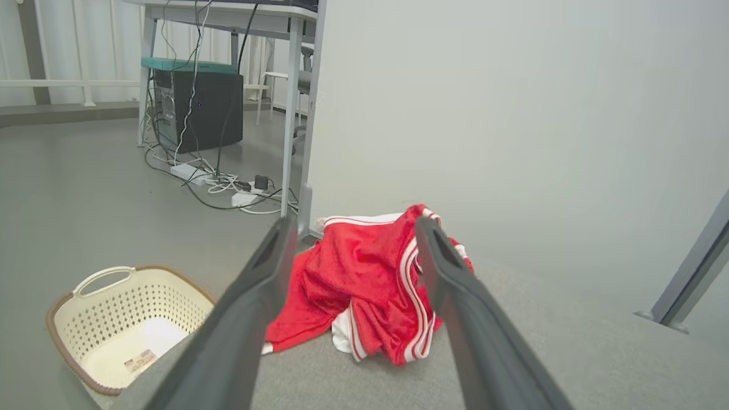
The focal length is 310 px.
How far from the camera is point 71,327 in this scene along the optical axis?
600mm

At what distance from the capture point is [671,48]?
546mm

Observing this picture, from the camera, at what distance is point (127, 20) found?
249.5cm

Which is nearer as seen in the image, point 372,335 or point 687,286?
point 372,335

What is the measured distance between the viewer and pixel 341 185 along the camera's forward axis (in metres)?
1.01

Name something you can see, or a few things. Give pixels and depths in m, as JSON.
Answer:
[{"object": "basket", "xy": [102, 275], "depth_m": 0.645}]

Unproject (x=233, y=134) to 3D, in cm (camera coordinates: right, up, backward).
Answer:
(-94.7, 50.5, -222.0)

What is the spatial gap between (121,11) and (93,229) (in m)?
2.34

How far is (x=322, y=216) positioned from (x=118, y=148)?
1656 millimetres

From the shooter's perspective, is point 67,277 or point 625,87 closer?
point 625,87

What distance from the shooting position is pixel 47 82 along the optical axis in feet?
7.18

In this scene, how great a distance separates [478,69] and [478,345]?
78.0 cm

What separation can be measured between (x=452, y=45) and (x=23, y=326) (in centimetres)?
124.7

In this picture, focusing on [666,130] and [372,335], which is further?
[666,130]

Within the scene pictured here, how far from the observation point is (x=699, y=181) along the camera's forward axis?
22.65 inches

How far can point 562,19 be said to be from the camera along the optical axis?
24.29 inches

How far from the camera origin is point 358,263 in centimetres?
35.2

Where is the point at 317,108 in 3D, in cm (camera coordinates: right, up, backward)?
(-14.7, 30.0, -96.7)
